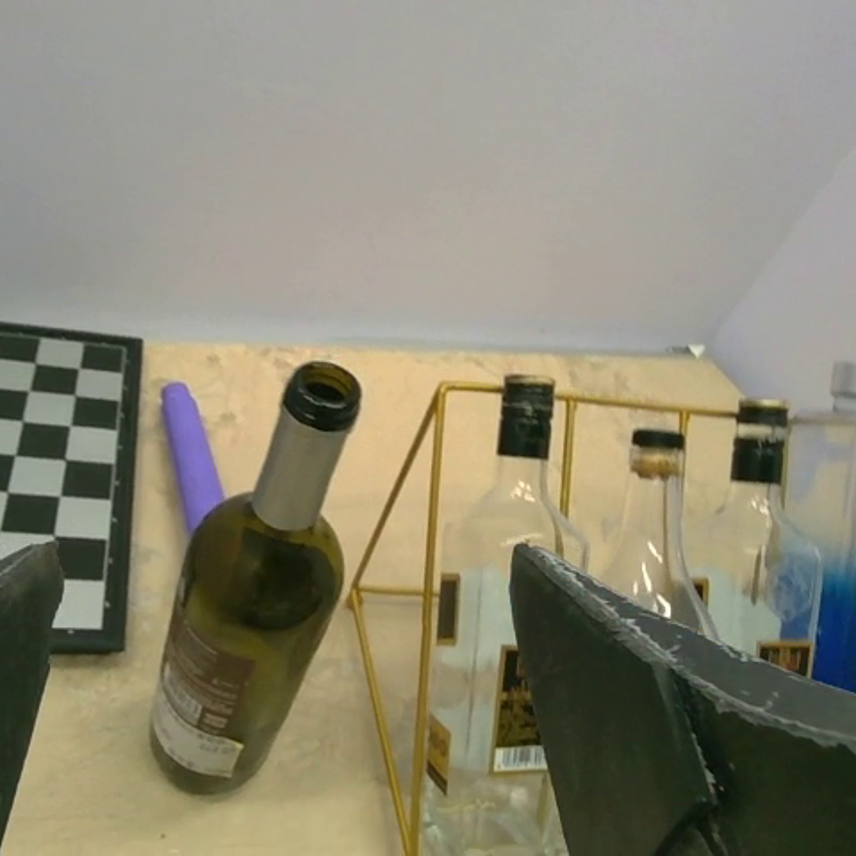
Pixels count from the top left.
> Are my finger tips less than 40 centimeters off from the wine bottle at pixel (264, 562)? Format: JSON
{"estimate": true}
